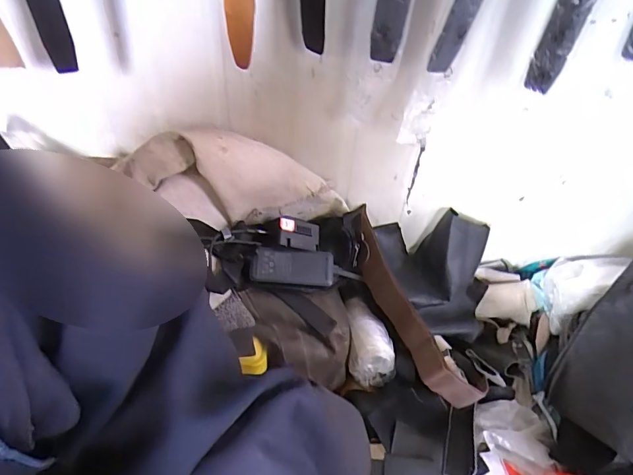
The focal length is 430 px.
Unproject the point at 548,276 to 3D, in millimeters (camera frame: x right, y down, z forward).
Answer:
(403, 68, 741)

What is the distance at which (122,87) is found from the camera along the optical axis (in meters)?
0.63

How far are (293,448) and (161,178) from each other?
465 millimetres

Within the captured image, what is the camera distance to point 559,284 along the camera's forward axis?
0.71 m

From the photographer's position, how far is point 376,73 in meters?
0.56

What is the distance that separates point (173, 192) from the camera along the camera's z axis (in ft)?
2.07

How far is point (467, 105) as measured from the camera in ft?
1.77

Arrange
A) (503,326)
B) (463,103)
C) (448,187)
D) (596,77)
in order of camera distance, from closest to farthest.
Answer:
(596,77) → (463,103) → (448,187) → (503,326)

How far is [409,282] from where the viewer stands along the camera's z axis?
79.3cm

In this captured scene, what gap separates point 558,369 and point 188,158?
622mm

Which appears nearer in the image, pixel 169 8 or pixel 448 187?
pixel 169 8

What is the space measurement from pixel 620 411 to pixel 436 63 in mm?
504

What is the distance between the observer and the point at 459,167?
66.4cm

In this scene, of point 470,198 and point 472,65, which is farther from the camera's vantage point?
point 470,198

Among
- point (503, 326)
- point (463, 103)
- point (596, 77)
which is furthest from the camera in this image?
point (503, 326)

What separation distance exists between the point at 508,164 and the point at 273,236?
0.37m

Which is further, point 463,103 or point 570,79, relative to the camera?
point 463,103

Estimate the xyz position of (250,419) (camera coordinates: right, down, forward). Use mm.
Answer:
(-41, 112, 261)

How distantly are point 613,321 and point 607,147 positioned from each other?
24.0cm

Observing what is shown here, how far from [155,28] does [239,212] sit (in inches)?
11.07

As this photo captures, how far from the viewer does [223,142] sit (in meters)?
0.63

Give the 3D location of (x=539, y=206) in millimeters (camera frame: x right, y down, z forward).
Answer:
(366, -50, 699)

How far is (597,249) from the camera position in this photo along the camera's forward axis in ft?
2.43
